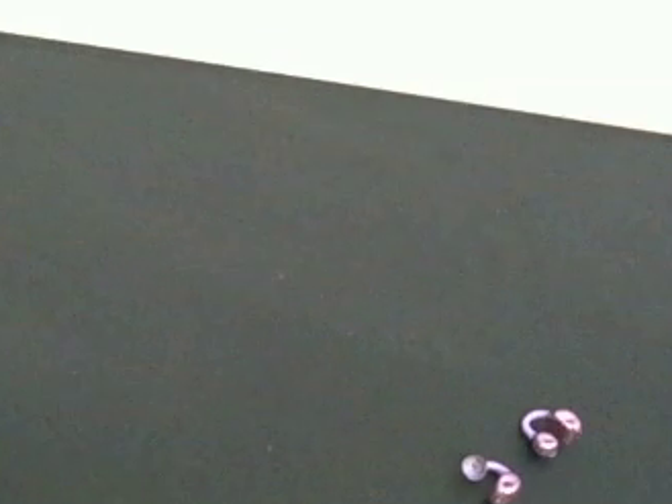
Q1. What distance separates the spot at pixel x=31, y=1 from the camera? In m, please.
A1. 0.582 metres

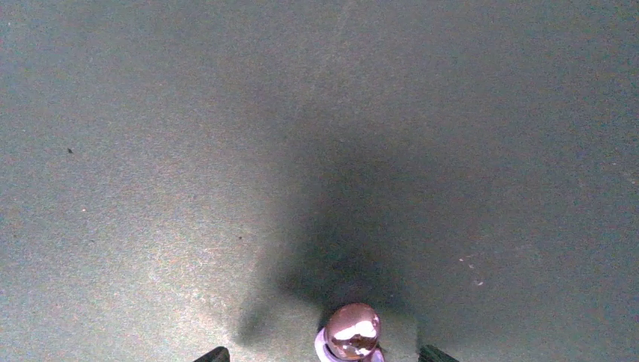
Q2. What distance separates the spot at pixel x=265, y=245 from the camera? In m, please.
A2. 0.115 metres

